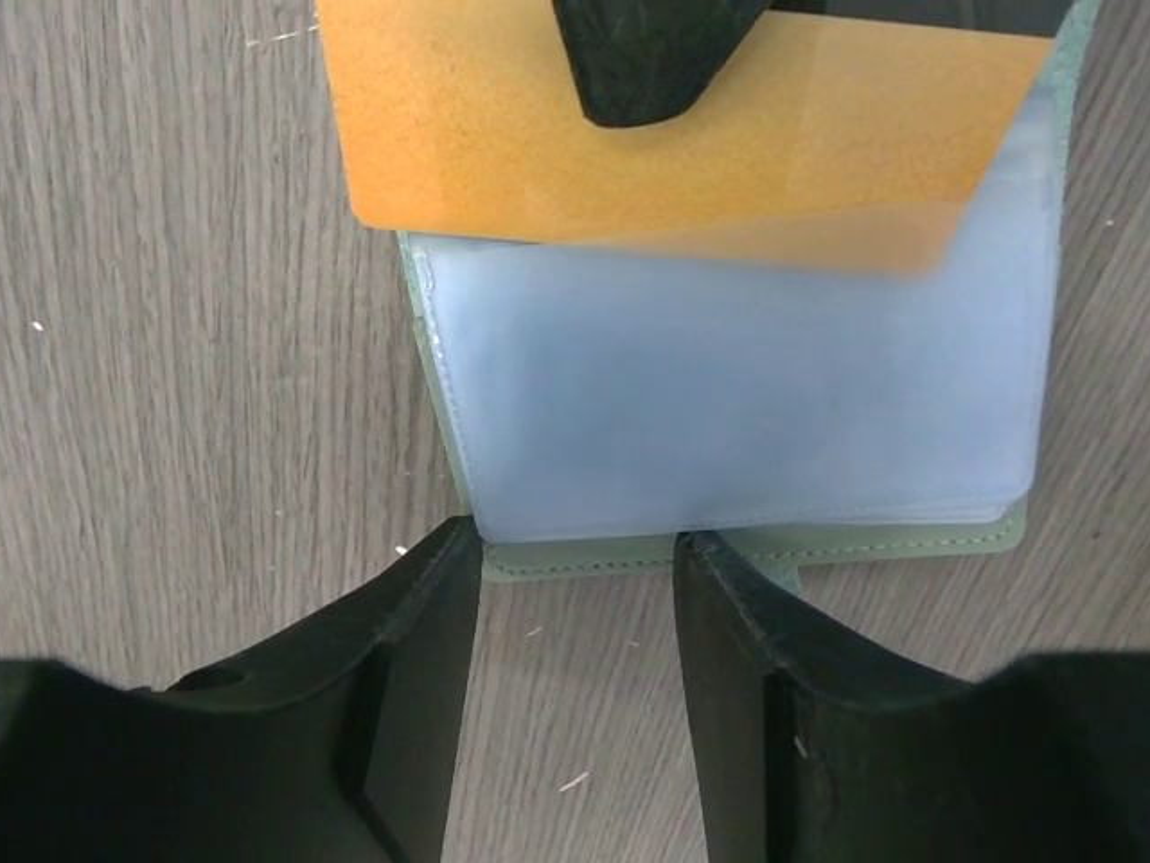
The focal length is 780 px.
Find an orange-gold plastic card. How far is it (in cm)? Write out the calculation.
Location: (816, 169)
Endpoints: (333, 98), (990, 157)
Span in the image = sqrt((990 - 333)**2 + (157 - 98)**2) = 660 px
Real span ~ 8.3 cm
Distance = focal length * real span / span in the image = 780 * 8.3 / 660 = 9.8 cm
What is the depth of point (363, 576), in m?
0.162
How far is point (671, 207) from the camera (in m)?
0.107
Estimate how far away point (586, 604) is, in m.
0.163
